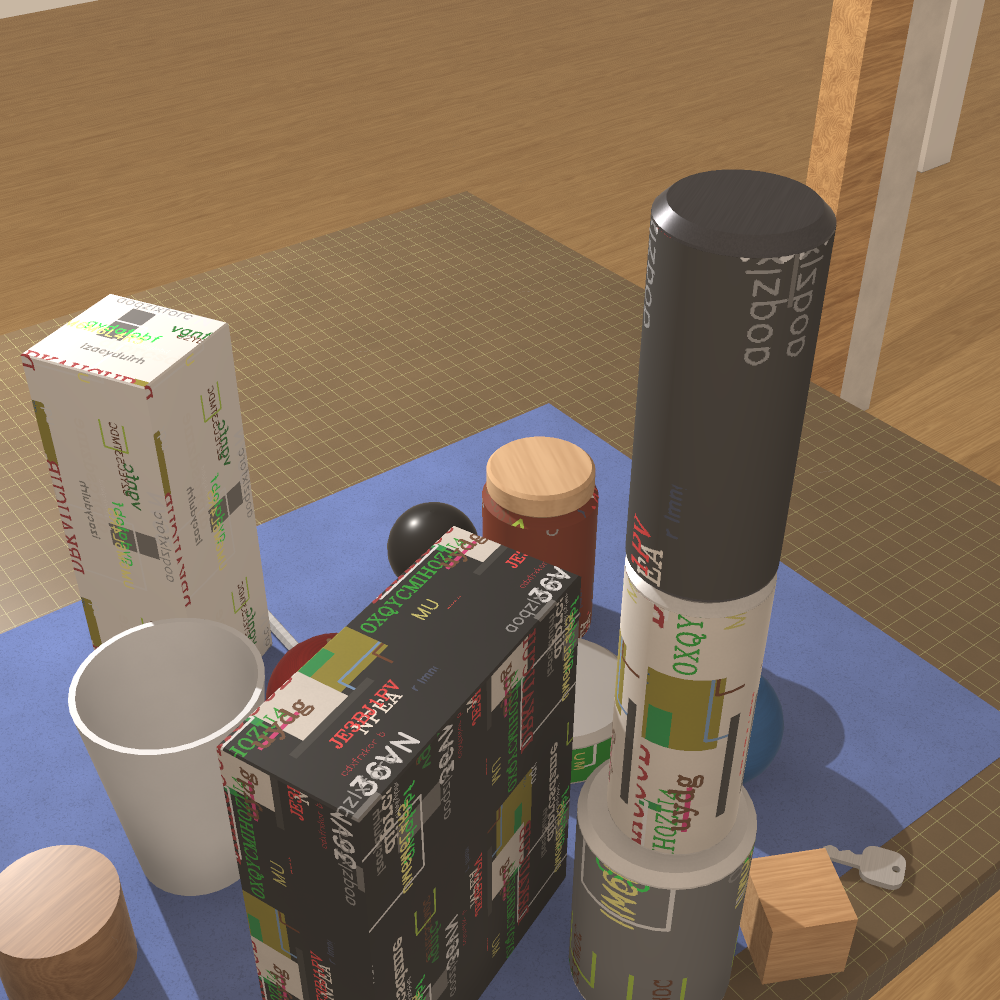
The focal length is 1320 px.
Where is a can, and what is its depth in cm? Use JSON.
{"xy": [654, 908], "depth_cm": 52.4}
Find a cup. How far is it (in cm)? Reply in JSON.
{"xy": [163, 709], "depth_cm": 64.8}
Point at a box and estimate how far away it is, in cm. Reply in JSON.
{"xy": [412, 783], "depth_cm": 45.6}
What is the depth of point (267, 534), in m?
0.863
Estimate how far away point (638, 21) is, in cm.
465.0
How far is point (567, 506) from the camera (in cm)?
70.9
